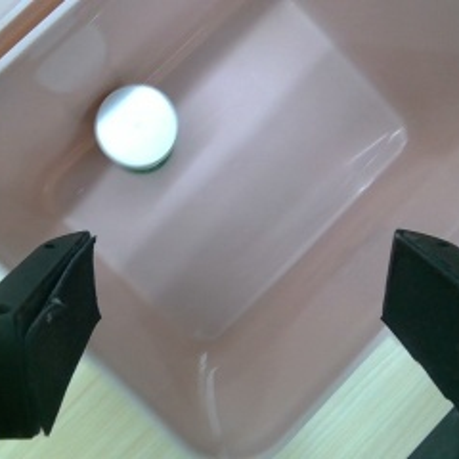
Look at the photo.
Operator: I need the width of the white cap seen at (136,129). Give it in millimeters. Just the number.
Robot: 40
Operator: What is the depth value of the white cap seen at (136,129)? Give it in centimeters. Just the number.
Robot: 20.5
